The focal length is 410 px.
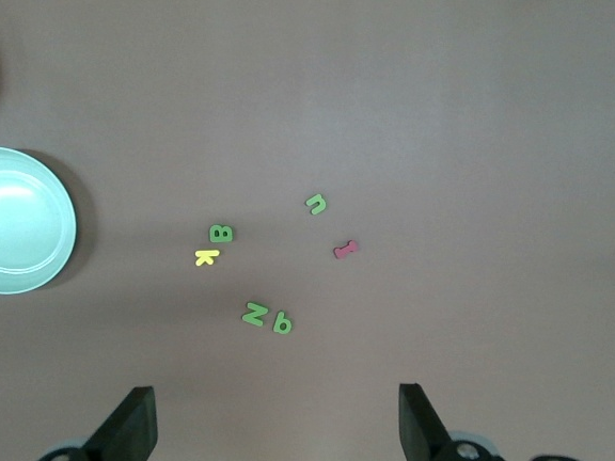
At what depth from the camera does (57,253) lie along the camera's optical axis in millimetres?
565

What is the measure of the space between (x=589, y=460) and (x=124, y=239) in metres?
0.823

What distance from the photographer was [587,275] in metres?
0.627

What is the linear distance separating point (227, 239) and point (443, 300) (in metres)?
0.333

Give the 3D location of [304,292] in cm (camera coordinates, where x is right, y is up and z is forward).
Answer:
(-0.4, -9.2, 60.8)

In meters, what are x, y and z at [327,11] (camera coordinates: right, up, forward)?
(0.026, 0.292, 0.554)

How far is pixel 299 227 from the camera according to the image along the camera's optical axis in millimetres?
594

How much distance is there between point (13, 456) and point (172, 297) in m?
0.359

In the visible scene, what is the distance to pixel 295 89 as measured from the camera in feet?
1.858

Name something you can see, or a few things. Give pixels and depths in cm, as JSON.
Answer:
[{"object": "green letters", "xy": [255, 315], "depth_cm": 60.4}]

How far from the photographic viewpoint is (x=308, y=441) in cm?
64.2

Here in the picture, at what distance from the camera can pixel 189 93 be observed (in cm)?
56.0

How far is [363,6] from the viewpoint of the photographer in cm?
55.6

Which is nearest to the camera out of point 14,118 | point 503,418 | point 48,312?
point 14,118

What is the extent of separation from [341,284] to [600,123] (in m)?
0.440

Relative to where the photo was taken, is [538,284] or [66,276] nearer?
[66,276]

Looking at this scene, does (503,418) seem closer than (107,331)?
No

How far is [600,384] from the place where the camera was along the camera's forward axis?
2.151 ft
